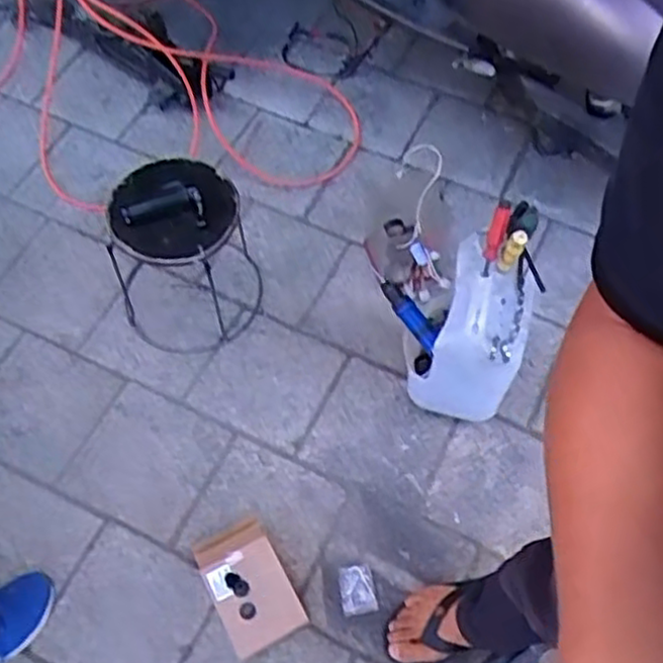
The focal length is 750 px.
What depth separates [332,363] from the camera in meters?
1.469

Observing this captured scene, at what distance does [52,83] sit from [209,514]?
3.078ft

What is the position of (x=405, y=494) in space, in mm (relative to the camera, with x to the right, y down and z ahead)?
(135, 296, 1353)

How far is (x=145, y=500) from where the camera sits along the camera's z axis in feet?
4.388

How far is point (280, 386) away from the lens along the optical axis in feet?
4.719

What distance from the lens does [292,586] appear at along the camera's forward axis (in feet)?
4.097

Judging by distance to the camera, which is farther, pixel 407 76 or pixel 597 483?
pixel 407 76

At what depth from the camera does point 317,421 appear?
1416 millimetres

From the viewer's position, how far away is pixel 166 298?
1485mm

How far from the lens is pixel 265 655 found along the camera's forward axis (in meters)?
1.228

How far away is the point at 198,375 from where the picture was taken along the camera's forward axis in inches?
56.68

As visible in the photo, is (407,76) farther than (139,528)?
Yes

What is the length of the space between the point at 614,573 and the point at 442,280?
3.621 feet

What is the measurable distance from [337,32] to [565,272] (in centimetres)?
77.0

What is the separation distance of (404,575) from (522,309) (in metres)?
0.498

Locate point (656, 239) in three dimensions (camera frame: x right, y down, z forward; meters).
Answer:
(0.143, -0.041, 0.328)

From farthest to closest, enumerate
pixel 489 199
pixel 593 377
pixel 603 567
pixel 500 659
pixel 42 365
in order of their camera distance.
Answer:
pixel 489 199, pixel 42 365, pixel 500 659, pixel 593 377, pixel 603 567

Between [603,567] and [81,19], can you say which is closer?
[603,567]

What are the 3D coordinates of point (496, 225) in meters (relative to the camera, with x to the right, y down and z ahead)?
(0.258, -0.165, 1.166)

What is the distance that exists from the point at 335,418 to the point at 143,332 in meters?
0.410

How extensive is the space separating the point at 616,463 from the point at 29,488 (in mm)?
1216

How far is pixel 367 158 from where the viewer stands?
1.675 m

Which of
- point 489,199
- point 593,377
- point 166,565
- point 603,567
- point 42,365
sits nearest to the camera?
point 603,567
